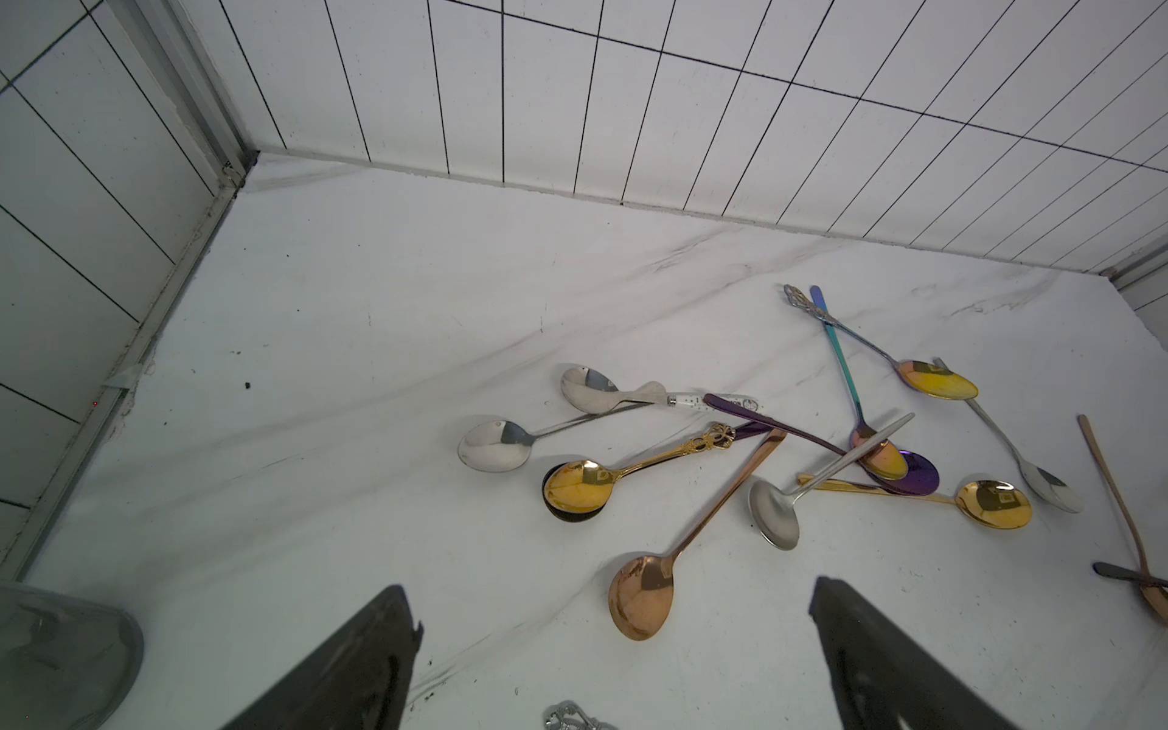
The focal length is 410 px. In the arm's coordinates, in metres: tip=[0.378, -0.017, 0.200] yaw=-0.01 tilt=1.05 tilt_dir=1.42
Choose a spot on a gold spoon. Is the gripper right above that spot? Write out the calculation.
Gold spoon: at (639, 591)
Where the gripper would land: (534, 625)
Gap right in the picture ~ 0.064 m
Gap up in the picture ~ 0.018 m
Picture right, in the arm's axes = (cos(yaw), sin(yaw)) = (cos(-0.01), sin(-0.01)) = (1.000, -0.010)
Picture up, in the arm's axes = (-sin(yaw), cos(yaw)) = (0.010, 1.000)
Move = gap right * picture right + gap up * picture up = 0.064 * (1.000, -0.010) + 0.018 * (0.010, 1.000) = (0.064, 0.017) m
Target = tip + move = (0.378, -0.017) + (0.064, 0.017) = (0.442, 0.000) m
Length of the move = sqrt(0.064**2 + 0.017**2) = 0.066 m
Lined up (within 0.02 m)? 0.066 >= 0.02, so no
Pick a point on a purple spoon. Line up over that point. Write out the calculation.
Purple spoon: at (922, 480)
Where the gripper would land: (534, 625)
Gap right in the picture ~ 0.313 m
Gap up in the picture ~ 0.099 m
Picture right, in the arm's axes = (cos(yaw), sin(yaw)) = (cos(-0.01), sin(-0.01)) = (1.000, -0.010)
Picture up, in the arm's axes = (-sin(yaw), cos(yaw)) = (0.010, 1.000)
Move = gap right * picture right + gap up * picture up = 0.313 * (1.000, -0.010) + 0.099 * (0.010, 1.000) = (0.314, 0.096) m
Target = tip + move = (0.378, -0.017) + (0.314, 0.096) = (0.692, 0.079) m
Length of the move = sqrt(0.314**2 + 0.096**2) = 0.328 m
Already lined up (within 0.02 m)? 0.328 >= 0.02, so no
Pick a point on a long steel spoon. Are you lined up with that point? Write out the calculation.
Long steel spoon: at (931, 378)
Where the gripper would land: (534, 625)
Gap right in the picture ~ 0.366 m
Gap up in the picture ~ 0.196 m
Picture right, in the arm's axes = (cos(yaw), sin(yaw)) = (cos(-0.01), sin(-0.01)) = (1.000, -0.010)
Picture up, in the arm's axes = (-sin(yaw), cos(yaw)) = (0.010, 1.000)
Move = gap right * picture right + gap up * picture up = 0.366 * (1.000, -0.010) + 0.196 * (0.010, 1.000) = (0.368, 0.192) m
Target = tip + move = (0.378, -0.017) + (0.368, 0.192) = (0.746, 0.175) m
Length of the move = sqrt(0.368**2 + 0.192**2) = 0.415 m
Lined up (within 0.02 m)? 0.415 >= 0.02, so no
